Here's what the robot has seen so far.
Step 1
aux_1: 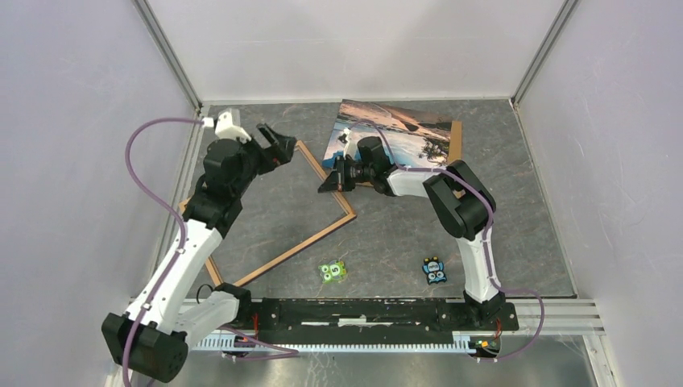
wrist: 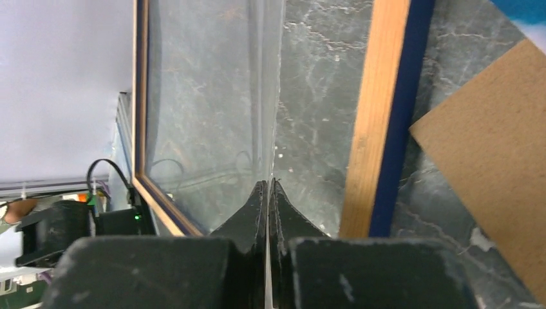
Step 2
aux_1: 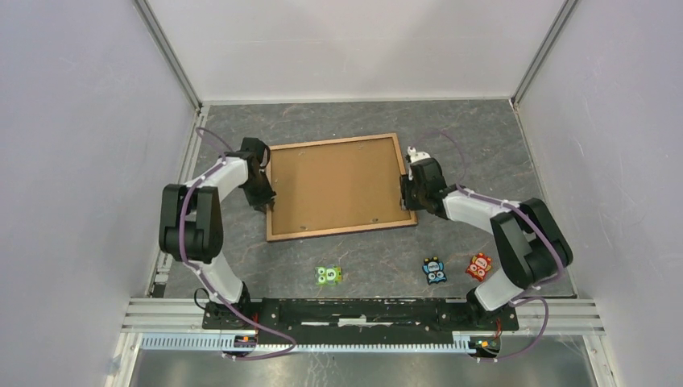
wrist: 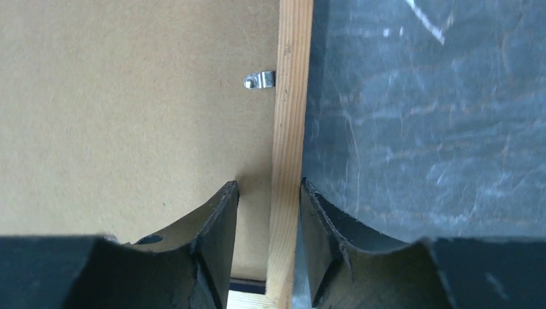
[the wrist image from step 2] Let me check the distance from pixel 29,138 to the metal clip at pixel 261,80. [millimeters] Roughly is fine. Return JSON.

{"value_mm": 154}

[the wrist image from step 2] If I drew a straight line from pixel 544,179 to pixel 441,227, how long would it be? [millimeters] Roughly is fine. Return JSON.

{"value_mm": 55}

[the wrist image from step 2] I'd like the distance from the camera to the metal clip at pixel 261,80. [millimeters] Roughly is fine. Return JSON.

{"value_mm": 147}

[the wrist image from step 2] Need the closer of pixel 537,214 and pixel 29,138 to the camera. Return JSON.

{"value": "pixel 537,214"}

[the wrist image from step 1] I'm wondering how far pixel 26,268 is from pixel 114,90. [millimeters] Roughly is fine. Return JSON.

{"value_mm": 385}

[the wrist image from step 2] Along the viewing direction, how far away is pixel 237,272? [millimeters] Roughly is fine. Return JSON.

{"value_mm": 176}

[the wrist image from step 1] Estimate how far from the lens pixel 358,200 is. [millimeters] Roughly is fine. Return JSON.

{"value_mm": 118}

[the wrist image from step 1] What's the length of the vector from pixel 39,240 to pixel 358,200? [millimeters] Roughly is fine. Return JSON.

{"value_mm": 425}

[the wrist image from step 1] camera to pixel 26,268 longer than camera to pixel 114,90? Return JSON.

{"value": false}

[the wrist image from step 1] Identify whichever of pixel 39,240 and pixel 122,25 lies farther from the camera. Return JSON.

{"value": "pixel 122,25"}

